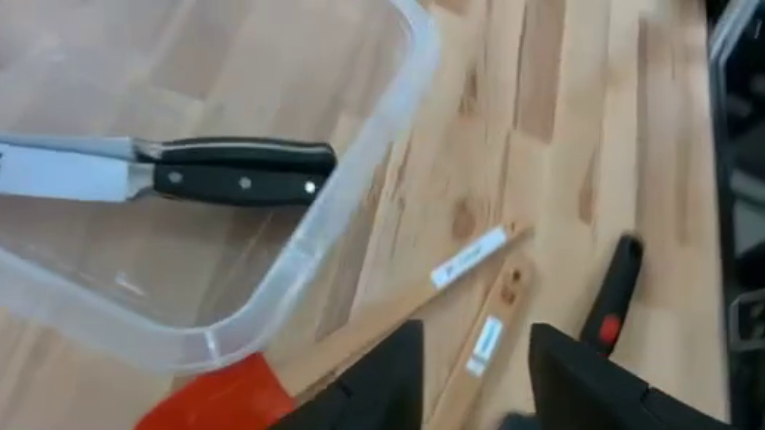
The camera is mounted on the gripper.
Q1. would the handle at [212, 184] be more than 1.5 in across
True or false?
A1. False.

